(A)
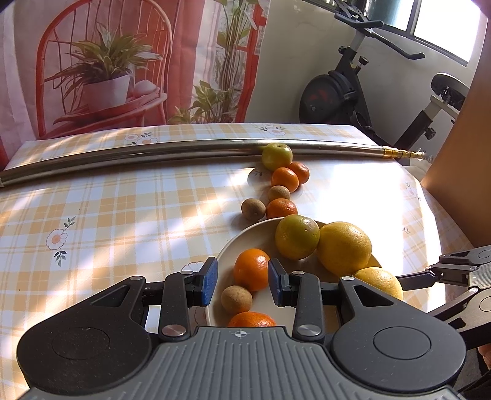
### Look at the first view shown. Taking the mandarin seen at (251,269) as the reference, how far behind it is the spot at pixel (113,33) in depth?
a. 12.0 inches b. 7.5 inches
b

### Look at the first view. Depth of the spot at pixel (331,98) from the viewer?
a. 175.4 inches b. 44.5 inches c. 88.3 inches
b

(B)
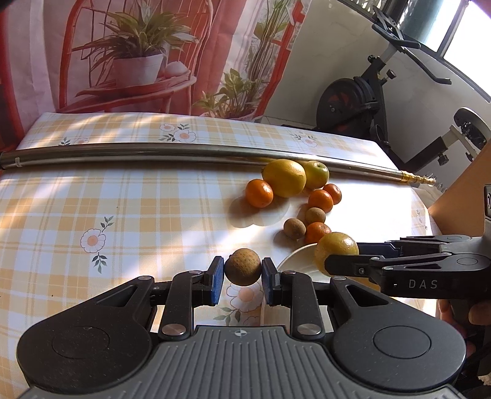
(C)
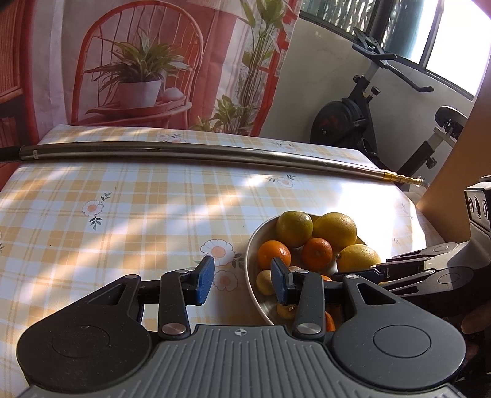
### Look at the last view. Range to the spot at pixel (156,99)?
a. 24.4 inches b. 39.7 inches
a

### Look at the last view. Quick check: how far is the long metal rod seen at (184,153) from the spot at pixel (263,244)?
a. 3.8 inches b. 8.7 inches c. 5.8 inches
b

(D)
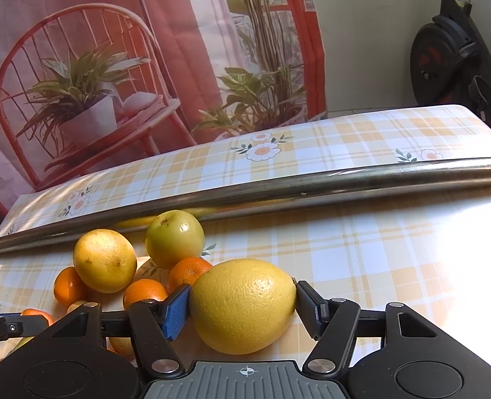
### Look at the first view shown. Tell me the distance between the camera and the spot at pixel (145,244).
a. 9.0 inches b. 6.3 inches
a

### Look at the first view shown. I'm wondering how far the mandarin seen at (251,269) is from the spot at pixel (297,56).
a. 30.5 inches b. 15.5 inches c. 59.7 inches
c

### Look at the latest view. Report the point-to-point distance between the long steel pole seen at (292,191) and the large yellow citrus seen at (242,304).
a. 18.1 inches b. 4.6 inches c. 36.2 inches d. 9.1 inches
b

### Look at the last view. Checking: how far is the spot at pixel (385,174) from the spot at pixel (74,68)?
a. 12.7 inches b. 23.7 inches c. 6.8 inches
b

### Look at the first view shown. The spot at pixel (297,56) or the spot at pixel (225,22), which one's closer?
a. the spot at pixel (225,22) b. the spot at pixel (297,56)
a

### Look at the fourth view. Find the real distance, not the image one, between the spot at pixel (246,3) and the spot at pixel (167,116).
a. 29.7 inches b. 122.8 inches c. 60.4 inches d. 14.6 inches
d

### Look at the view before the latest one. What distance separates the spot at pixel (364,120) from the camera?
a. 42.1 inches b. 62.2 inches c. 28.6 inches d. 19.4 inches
a

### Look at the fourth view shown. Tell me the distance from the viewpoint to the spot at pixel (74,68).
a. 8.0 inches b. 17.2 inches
b

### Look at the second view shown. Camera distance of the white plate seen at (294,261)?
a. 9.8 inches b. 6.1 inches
a

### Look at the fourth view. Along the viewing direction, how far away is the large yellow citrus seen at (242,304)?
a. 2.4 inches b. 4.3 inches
b

